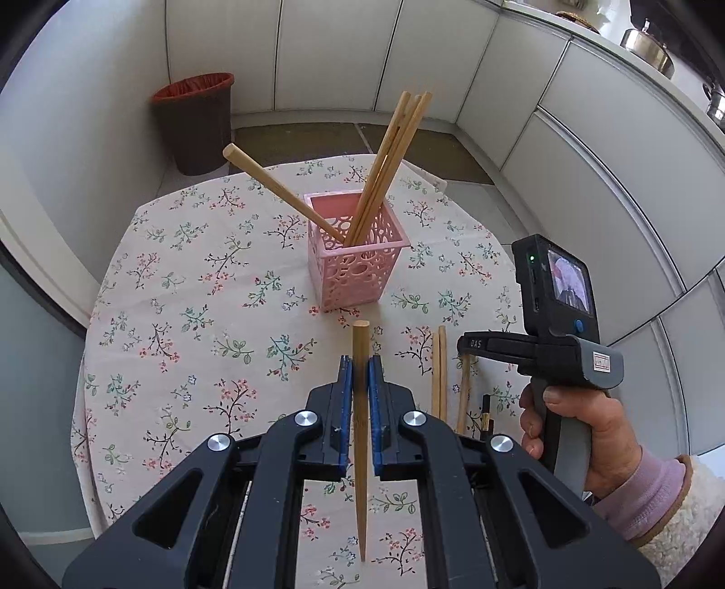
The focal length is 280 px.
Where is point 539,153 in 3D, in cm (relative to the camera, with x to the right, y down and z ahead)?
(59.0, -47.4, 70.2)

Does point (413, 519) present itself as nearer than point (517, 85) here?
Yes

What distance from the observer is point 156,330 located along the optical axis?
247mm

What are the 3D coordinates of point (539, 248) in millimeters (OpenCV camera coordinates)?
(130, -36, 174)

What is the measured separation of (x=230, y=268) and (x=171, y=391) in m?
0.157

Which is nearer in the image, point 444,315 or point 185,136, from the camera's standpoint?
point 444,315

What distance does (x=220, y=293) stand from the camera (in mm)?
286

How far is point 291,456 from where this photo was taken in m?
0.063

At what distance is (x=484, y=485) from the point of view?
59 millimetres

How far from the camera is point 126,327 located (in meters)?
0.239

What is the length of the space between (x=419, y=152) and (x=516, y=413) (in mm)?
1023

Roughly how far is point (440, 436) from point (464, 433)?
0.743 ft

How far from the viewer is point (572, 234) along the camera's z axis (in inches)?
26.08

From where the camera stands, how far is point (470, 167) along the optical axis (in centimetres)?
102.6

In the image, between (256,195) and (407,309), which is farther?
(256,195)

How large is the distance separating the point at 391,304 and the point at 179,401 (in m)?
0.254

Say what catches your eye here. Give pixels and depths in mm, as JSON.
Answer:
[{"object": "floral cloth", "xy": [190, 290], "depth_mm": 280}]

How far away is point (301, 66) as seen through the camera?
0.729 metres
